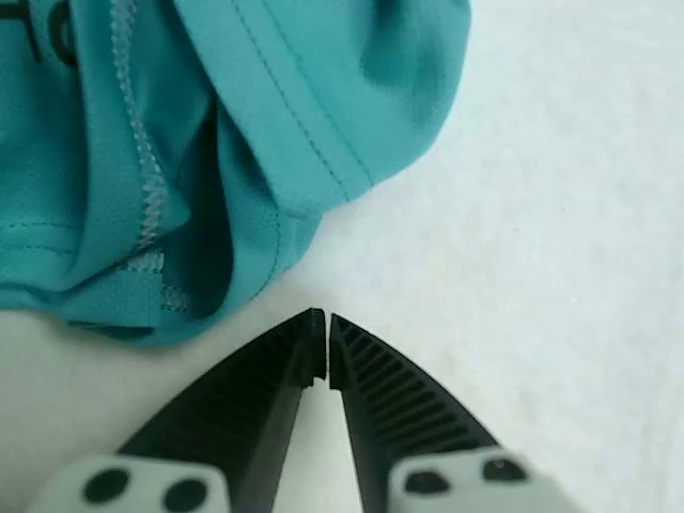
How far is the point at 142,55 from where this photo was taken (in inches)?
4.46

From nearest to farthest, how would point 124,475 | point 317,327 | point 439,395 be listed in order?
point 124,475 → point 439,395 → point 317,327

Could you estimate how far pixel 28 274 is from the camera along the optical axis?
12.2cm

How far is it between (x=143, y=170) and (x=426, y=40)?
79mm

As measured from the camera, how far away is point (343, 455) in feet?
0.416

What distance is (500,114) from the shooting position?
13.7 centimetres

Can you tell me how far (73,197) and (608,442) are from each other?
0.156 metres

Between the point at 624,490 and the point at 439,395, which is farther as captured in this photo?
the point at 624,490

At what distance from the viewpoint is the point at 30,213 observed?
12.5cm

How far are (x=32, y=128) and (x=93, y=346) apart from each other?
0.058 meters

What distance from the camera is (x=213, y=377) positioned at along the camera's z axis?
0.102 m

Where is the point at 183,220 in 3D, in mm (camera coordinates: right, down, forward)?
(-43, -9, 124)

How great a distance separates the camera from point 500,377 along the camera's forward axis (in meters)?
0.131

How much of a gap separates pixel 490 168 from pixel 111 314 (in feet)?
0.355

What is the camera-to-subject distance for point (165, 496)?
71mm

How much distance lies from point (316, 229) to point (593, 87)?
0.090 m

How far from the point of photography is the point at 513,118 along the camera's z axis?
13.7 centimetres

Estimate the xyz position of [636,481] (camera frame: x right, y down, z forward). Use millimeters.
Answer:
(77, 60, 130)

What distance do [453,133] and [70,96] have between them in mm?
100

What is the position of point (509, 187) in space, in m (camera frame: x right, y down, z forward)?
(0.044, -0.019, 0.136)

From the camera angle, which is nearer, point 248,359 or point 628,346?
point 248,359

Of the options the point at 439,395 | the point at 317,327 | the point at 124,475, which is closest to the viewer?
the point at 124,475
